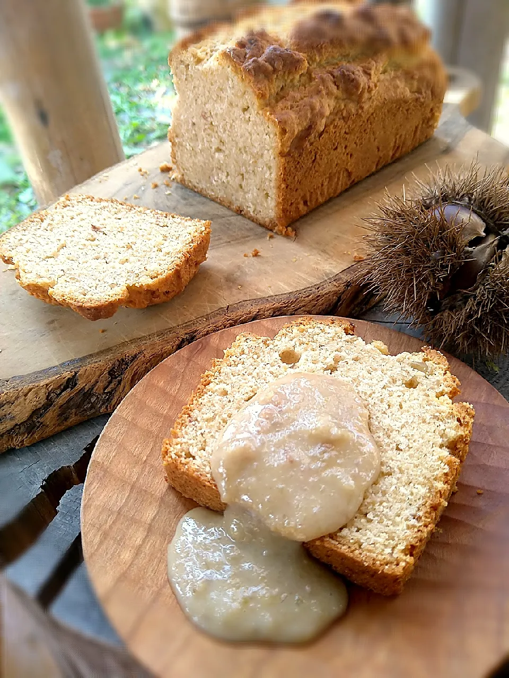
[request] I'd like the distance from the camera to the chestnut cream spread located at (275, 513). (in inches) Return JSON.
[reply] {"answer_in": 9.9}
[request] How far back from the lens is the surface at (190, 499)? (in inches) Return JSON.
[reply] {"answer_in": 11.0}
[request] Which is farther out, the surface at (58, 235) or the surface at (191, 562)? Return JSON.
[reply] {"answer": "surface at (58, 235)"}
